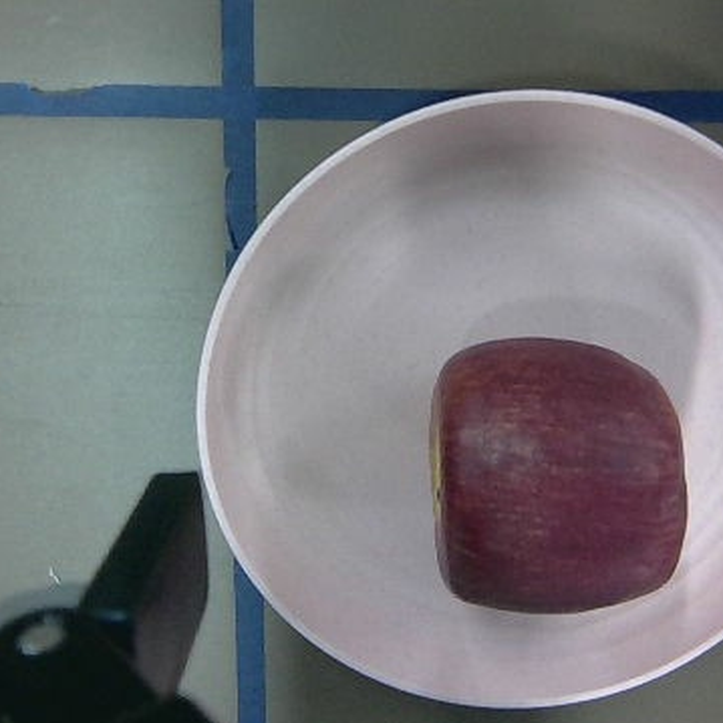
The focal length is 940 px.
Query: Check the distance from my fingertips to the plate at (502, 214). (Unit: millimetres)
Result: around 145 millimetres
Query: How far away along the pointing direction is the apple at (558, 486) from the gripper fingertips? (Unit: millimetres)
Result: around 66 millimetres
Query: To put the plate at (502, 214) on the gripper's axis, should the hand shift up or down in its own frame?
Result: up
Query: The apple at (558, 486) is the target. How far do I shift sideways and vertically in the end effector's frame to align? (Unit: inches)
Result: right by 0.8 inches, down by 1.1 inches
